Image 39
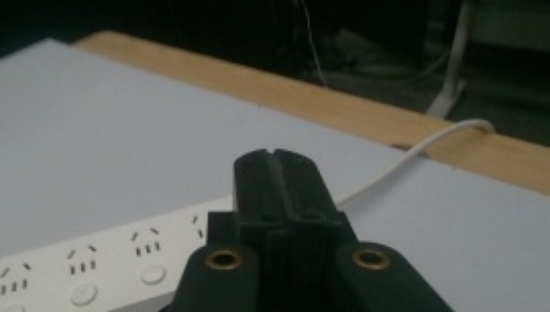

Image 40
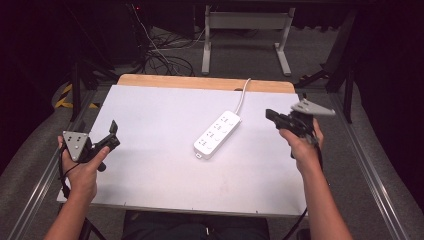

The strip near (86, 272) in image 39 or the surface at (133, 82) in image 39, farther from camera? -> The surface at (133, 82) in image 39
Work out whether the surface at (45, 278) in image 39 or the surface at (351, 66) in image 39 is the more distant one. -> The surface at (351, 66) in image 39
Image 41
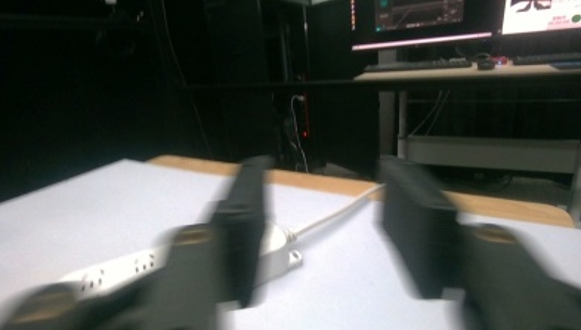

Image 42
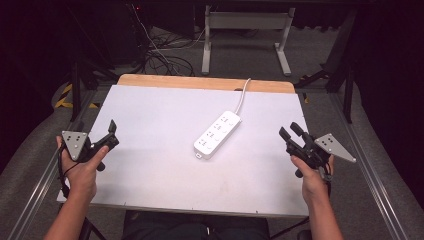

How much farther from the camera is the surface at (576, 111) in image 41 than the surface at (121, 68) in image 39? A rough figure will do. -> 117 cm
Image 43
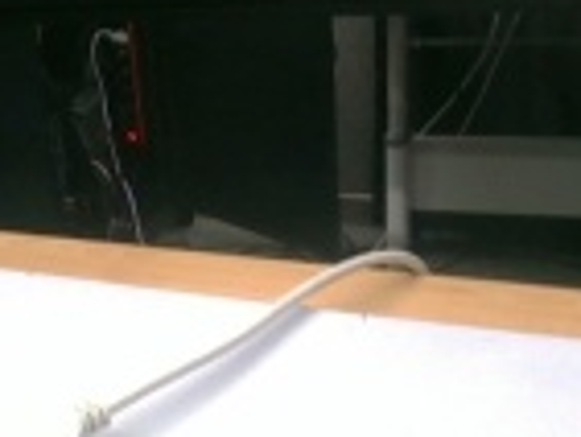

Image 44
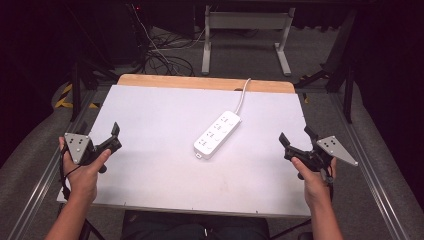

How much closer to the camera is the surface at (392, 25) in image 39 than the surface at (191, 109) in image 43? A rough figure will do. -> 32 cm
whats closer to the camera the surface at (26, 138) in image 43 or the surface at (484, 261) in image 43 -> The surface at (26, 138) in image 43
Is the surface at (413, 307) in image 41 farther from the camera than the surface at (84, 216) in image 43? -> No
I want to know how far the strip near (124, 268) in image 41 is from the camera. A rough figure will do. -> ~29 cm
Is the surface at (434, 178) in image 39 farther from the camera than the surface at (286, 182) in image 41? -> No
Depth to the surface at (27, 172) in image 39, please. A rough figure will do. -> ~40 cm
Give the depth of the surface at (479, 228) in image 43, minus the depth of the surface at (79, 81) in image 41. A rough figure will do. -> 89 cm
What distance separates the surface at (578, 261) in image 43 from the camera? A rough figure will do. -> ~218 cm
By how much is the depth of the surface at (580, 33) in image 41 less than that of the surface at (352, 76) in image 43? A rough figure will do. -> 84 cm
